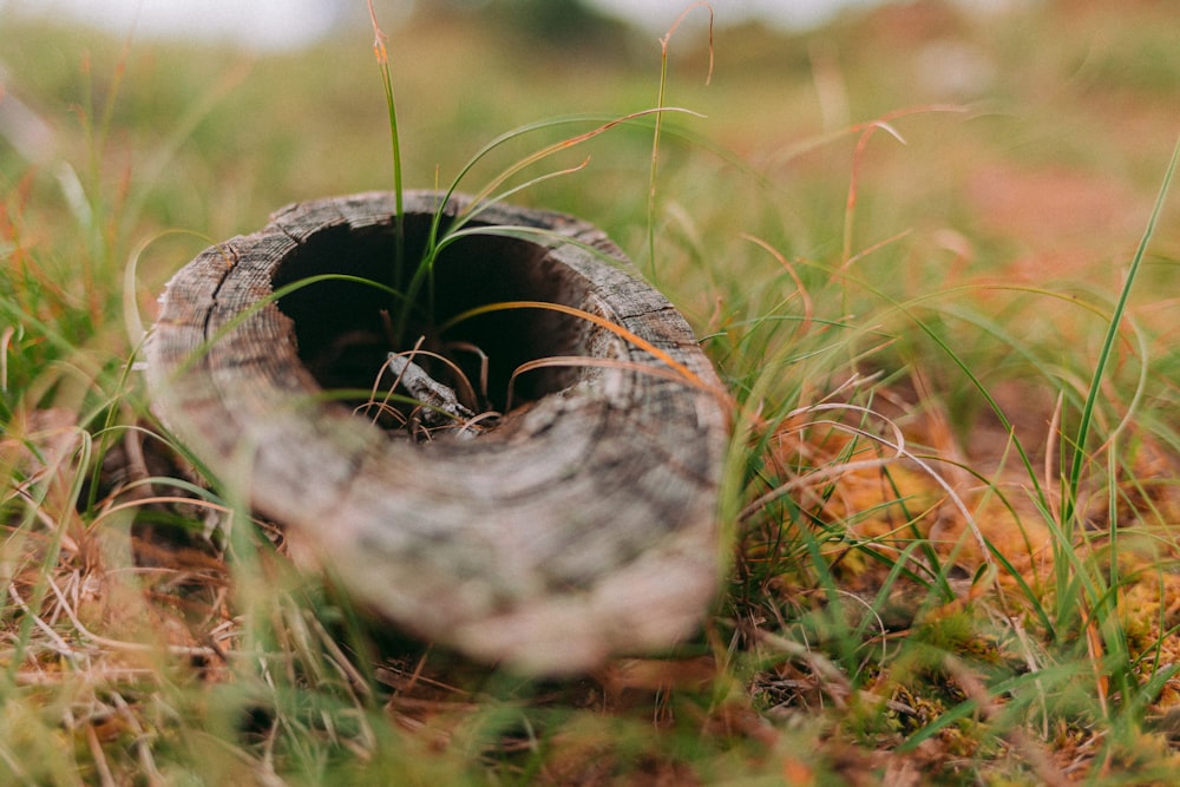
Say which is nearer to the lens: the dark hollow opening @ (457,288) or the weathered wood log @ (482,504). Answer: The weathered wood log, by the look of it.
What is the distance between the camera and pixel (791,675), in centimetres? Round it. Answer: Approximately 26 cm.
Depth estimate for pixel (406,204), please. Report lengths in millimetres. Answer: Depth: 302 mm.
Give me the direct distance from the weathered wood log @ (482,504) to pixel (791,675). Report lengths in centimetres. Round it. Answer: Roughly 13 cm.
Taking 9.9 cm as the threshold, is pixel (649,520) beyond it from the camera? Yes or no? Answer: yes
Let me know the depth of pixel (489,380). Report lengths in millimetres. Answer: That's 334 mm.
